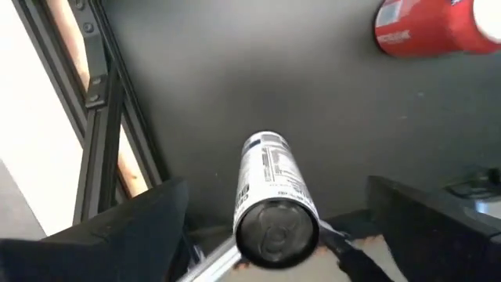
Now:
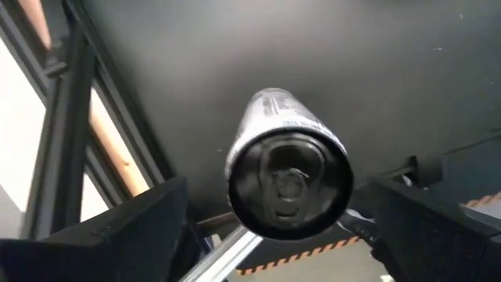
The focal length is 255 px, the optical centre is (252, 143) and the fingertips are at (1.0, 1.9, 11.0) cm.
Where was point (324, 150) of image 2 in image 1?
[302, 213]
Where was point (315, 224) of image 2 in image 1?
[292, 259]
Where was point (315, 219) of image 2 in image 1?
[292, 256]
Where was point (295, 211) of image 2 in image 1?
[279, 250]
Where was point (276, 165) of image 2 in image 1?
[269, 220]
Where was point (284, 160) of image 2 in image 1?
[275, 217]
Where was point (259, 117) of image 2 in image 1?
[259, 179]
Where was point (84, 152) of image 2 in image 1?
[115, 177]
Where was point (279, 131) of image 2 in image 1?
[274, 199]
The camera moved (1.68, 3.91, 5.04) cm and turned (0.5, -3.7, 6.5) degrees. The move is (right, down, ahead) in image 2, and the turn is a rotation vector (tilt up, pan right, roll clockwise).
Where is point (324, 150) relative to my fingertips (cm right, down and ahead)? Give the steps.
Match in image 1: (302, 213)
Lens distortion: small
Corrected for the turn = (302, 213) rotated by (-0.5, 3.7, -6.5) degrees = (327, 209)
Disparity in y = 209 − 150 = 59 px
Pixels from centre = 209 − 143 = 66 px
Depth = (focal length × move down − pixels from centre × move ahead) / disparity = (255 × 3.91 − 66 × 5.04) / 59 = (997.05 − 332.64) / 59 = 664.41 / 59 = 11.3 cm
Right of the camera = (x − centre x) × depth / focal length = (324 − 252) × 11.3 / 255 = 3.2 cm
Down from the camera = (y − centre y) × depth / focal length = (150 − 143) × 11.3 / 255 = 0.3 cm
Offset = (right, down, depth) − fingertips = (3.2, 0.3, 11.3) − (1.0, 1.9, 11.0) = (2.2, -1.6, 0.3) cm
Between the fingers? maybe
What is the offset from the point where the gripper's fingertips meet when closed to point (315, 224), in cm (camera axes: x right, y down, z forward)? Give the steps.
Match in image 1: (292, 259)
Lens distortion: small
Corrected for the turn = (292, 259) rotated by (-0.5, 3.7, -6.5) degrees = (323, 257)
Disparity in y = 257 − 224 = 33 px
Pixels from centre = 257 − 143 = 114 px
Depth = (focal length × move down − pixels from centre × move ahead) / disparity = (255 × 3.91 − 114 × 5.04) / 33 = (997.05 − 574.56) / 33 = 422.49 / 33 = 12.8 cm
Right of the camera = (x − centre x) × depth / focal length = (315 − 252) × 12.8 / 255 = 3.2 cm
Down from the camera = (y − centre y) × depth / focal length = (224 − 143) × 12.8 / 255 = 4.1 cm
Offset = (right, down, depth) − fingertips = (3.2, 4.1, 12.8) − (1.0, 1.9, 11.0) = (2.2, 2.2, 1.8) cm
Between the fingers? no
